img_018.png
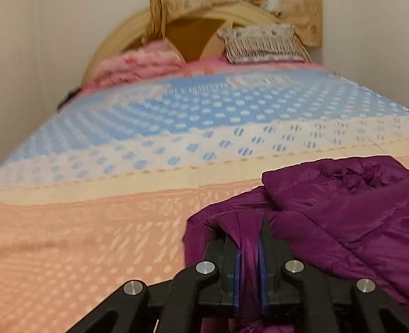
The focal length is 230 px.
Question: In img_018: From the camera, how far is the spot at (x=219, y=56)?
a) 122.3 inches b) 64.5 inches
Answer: b) 64.5 inches

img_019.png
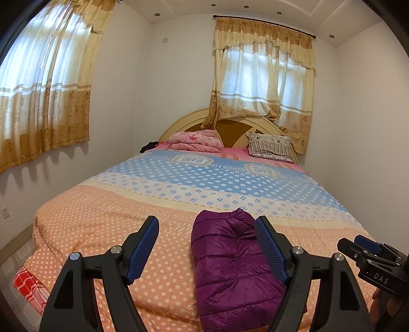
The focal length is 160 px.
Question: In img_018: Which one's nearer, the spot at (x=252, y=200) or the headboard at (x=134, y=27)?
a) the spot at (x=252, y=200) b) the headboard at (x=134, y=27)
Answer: a) the spot at (x=252, y=200)

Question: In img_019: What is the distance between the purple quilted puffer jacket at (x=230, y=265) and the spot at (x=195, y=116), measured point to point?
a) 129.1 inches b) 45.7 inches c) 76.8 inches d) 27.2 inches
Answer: c) 76.8 inches

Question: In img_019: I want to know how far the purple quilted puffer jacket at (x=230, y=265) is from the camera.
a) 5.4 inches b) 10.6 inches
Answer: b) 10.6 inches

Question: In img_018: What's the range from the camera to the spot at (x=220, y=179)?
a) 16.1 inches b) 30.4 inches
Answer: a) 16.1 inches

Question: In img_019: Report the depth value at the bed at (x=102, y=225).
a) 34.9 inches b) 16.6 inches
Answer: b) 16.6 inches

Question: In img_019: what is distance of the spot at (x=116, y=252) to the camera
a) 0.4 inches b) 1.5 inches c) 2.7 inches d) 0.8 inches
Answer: c) 2.7 inches

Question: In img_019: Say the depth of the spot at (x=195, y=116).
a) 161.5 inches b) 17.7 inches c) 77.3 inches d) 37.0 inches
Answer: c) 77.3 inches

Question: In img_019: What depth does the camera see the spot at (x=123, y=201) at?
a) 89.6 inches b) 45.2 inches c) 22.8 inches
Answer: c) 22.8 inches

